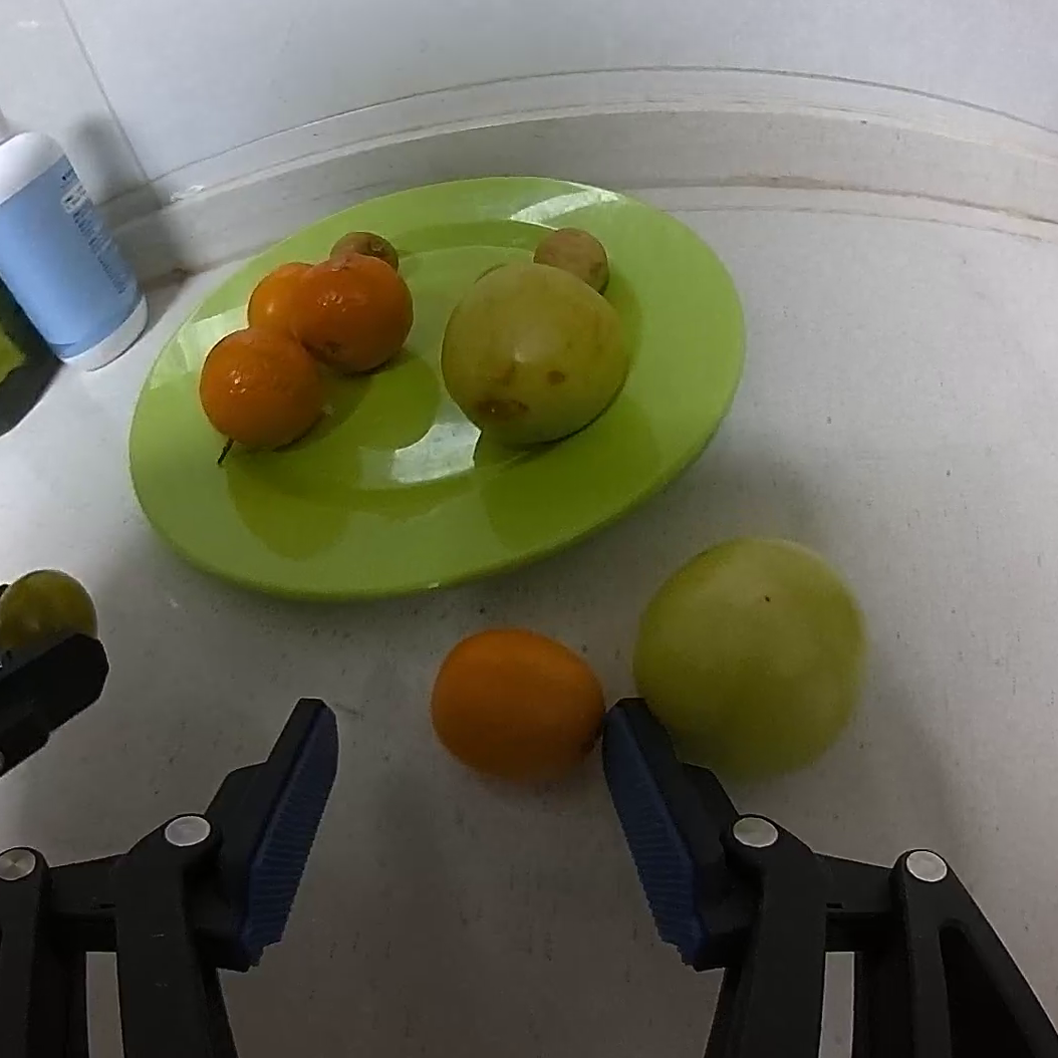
Question: So that the arms' paths don't cross, which object should the left-hand arm in the image handle, the orange fruit at column 519, row 708 or the green fruit at column 753, row 640?
Answer: the orange fruit

Question: From the camera's view, the green fruit at column 753, row 640 is not on which side of the orange fruit at column 519, row 708: right or left?
Answer: left

